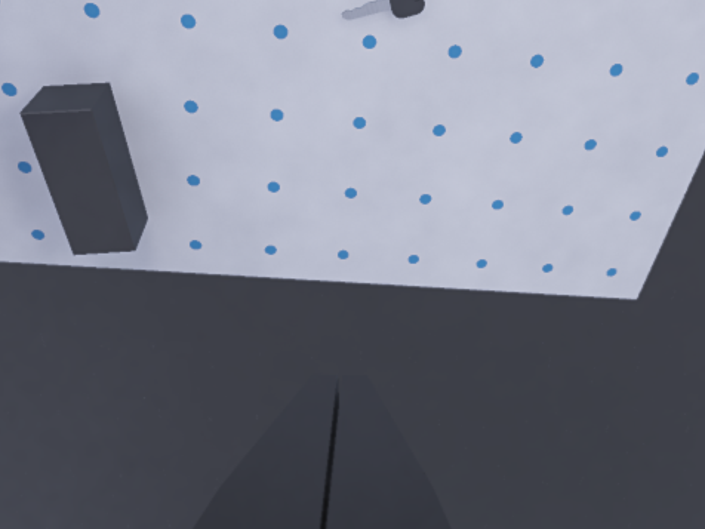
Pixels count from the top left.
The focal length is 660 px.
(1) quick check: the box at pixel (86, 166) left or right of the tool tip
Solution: Left
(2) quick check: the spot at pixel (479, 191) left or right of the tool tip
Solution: Right
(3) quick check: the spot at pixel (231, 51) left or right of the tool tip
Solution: Left
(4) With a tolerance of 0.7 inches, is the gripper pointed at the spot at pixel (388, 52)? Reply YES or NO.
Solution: NO
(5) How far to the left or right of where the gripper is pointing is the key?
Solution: Right 0.4 inches
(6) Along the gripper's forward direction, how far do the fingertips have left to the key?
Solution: Approximately 10.7 inches
